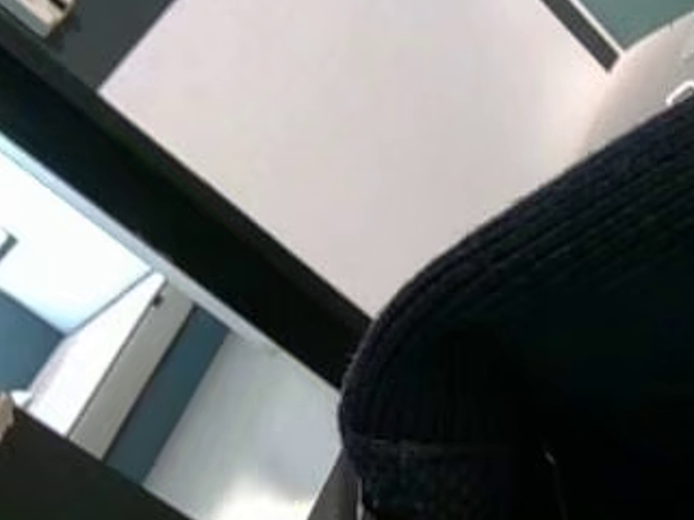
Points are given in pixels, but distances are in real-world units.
straight-line distance the spot at pixel (486, 315) to the spot at pixel (235, 24) ... 107 centimetres
measured depth of the spot at pixel (133, 24) ... 103 centimetres
the spot at pixel (627, 362) distance from lens ... 8 centimetres
camera range to the spot at pixel (235, 24) ... 109 centimetres
the spot at pixel (595, 339) z distance from camera ... 8 centimetres
depth diff the spot at pixel (168, 237) - the spot at pixel (636, 224) ... 100 centimetres
the spot at pixel (486, 315) distance from lens ... 7 centimetres
